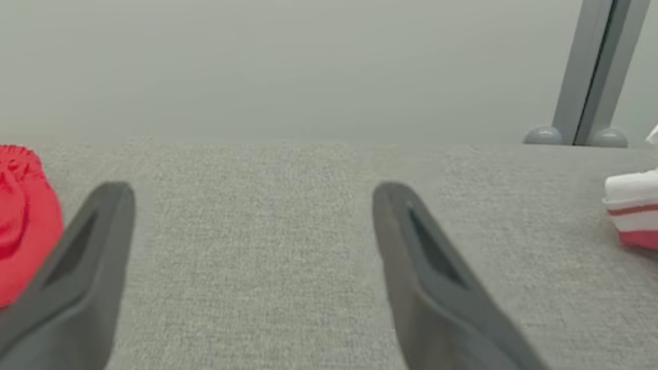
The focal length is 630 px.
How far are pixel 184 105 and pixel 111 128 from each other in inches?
3.72

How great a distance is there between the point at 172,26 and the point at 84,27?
0.098 metres

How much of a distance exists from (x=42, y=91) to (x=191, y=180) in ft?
1.429

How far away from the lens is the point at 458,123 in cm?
71.5

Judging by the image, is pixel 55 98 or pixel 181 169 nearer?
pixel 181 169

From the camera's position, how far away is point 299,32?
65.8cm

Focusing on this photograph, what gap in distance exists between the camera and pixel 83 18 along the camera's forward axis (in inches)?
25.59

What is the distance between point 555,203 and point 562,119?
402mm

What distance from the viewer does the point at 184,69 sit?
0.681 meters

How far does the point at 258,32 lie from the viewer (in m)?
0.658

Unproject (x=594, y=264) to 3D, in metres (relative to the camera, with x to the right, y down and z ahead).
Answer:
(0.122, 0.037, 0.301)

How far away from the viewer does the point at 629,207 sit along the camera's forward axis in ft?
0.988

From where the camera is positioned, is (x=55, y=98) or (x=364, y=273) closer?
(x=364, y=273)

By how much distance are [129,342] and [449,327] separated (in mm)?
194

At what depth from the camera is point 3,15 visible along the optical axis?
0.648 meters

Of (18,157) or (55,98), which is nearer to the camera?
(18,157)

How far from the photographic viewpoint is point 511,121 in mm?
714

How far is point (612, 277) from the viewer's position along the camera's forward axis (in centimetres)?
29.3

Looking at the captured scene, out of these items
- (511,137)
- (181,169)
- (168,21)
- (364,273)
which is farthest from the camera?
(511,137)

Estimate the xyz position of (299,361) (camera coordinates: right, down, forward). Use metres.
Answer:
(-0.012, 0.068, 0.241)

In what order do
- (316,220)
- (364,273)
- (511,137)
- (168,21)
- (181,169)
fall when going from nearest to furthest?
1. (364,273)
2. (316,220)
3. (181,169)
4. (168,21)
5. (511,137)

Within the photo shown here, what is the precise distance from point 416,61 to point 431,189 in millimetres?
348

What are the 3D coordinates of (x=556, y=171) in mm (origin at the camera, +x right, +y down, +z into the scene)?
(135, -8, 384)
